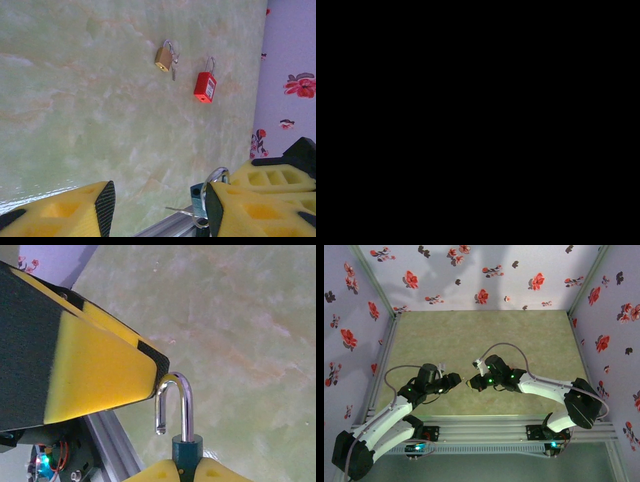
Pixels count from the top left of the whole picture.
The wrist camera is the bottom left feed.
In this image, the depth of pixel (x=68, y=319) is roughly 8 centimeters.
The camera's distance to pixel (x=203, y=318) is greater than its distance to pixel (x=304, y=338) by 8 centimeters.
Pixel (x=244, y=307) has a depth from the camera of 25 centimeters.
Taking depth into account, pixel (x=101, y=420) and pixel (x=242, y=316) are 22 centimeters apart.
